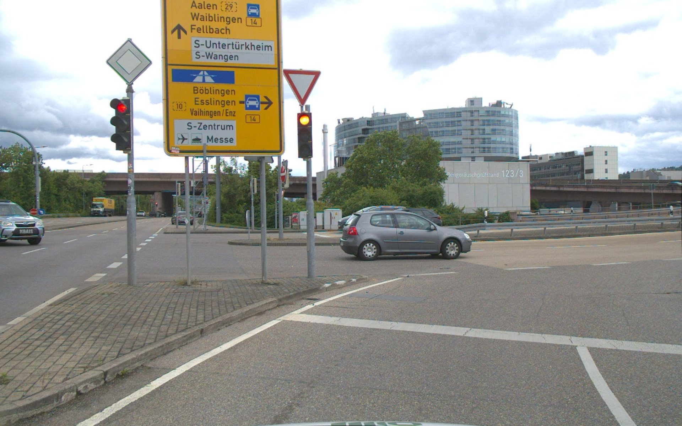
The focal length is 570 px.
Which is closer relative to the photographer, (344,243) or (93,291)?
(93,291)

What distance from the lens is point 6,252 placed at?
1924 cm

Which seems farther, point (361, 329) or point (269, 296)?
point (269, 296)

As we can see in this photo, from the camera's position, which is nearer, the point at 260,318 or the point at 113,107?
the point at 260,318

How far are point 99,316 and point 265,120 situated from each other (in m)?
5.10

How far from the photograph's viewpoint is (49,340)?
6.00 metres

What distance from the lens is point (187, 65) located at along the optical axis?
425 inches

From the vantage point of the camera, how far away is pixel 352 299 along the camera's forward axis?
9691 mm

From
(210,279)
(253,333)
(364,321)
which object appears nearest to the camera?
(253,333)

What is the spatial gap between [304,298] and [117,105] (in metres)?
4.73

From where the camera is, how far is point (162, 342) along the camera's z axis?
6.03 metres

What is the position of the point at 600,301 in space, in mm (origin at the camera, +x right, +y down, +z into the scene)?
(4194, 1439, 9456)

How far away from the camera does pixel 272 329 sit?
7.21 m

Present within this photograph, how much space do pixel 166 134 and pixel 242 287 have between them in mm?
3058

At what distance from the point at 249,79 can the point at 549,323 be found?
688cm

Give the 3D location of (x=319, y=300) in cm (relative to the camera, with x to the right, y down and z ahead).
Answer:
(-44, 143, 950)

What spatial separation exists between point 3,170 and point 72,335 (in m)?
86.5

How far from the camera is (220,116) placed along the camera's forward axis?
10913 mm

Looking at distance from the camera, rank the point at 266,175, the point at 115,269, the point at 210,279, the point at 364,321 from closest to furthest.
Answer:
the point at 364,321, the point at 210,279, the point at 115,269, the point at 266,175

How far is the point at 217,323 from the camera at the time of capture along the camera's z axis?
6996 millimetres

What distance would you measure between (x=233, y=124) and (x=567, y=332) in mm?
6910

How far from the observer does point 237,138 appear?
36.0ft

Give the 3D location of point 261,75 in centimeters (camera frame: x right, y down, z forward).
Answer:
(-165, -248, 1112)
